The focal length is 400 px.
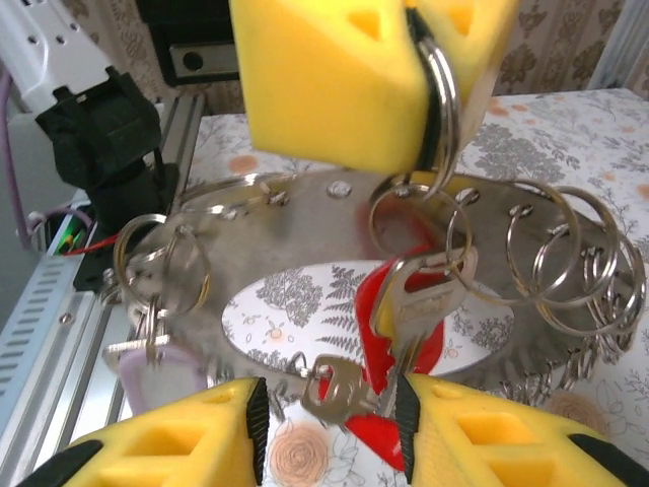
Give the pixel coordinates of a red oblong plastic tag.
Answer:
[367,325]

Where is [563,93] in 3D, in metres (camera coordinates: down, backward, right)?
(-0.247, -0.649, 0.391)

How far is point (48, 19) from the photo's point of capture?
295 millimetres

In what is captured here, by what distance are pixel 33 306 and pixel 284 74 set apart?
397mm

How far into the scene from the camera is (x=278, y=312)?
1.132 ft

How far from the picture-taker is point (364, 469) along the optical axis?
0.838 ft

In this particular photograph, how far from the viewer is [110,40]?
0.588 metres

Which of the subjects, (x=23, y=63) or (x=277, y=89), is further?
(x=23, y=63)

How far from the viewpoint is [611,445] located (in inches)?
2.38

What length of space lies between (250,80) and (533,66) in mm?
798

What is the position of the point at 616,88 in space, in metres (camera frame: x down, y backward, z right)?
(-0.283, -0.717, 0.529)

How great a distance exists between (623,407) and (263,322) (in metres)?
0.278

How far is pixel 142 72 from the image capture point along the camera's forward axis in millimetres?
626

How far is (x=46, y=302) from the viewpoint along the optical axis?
0.356m

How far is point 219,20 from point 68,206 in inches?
17.13

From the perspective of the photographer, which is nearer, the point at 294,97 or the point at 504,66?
the point at 294,97

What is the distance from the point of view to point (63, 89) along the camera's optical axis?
0.986 ft

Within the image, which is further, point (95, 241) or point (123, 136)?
point (95, 241)
